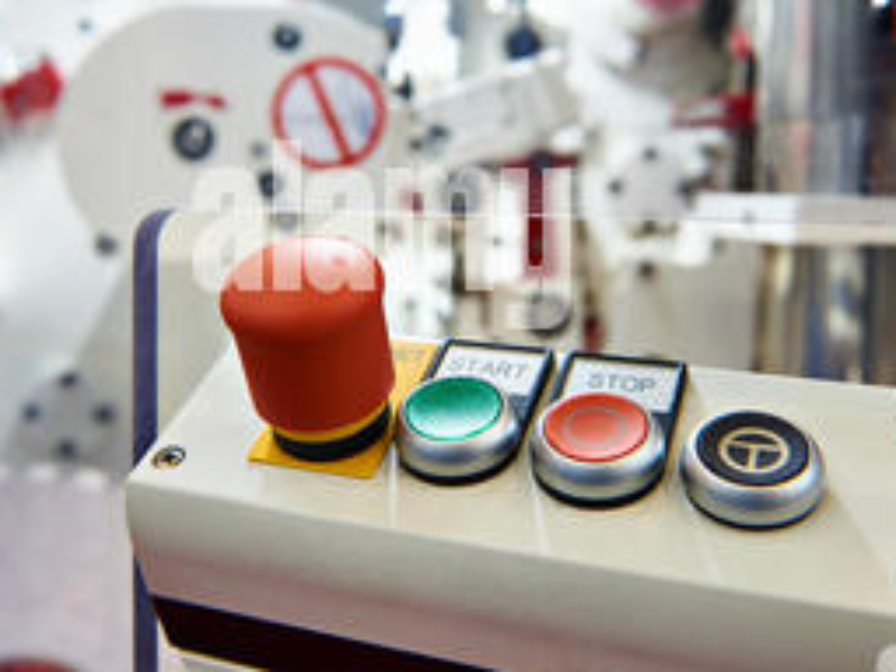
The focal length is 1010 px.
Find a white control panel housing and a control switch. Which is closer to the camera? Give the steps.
White control panel housing: pixel (610, 572), depth ≈ 23.9 cm
Control switch: pixel (470, 411), depth ≈ 27.2 cm
Comparison: 23.9 < 27.2
Answer: white control panel housing
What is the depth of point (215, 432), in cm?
28.7
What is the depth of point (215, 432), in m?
0.287
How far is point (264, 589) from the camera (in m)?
0.273
